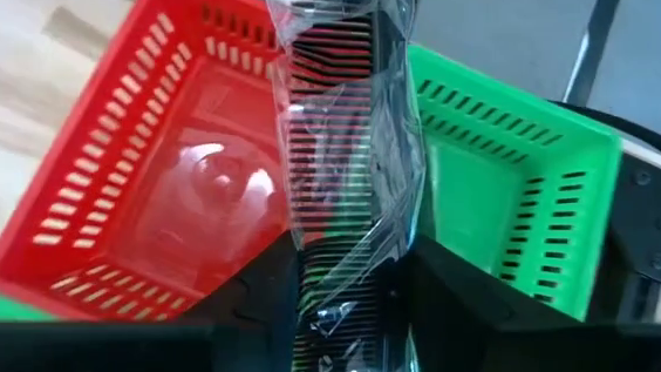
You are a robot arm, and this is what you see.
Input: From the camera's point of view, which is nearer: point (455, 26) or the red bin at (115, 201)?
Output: The red bin at (115, 201).
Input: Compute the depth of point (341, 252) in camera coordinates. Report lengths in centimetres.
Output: 9.0 centimetres.
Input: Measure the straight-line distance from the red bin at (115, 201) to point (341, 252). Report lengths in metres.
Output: 0.151 metres.
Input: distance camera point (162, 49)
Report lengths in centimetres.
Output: 18.3 centimetres.
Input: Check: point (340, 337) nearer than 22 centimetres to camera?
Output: Yes.
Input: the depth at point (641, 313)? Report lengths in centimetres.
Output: 20.8 centimetres.
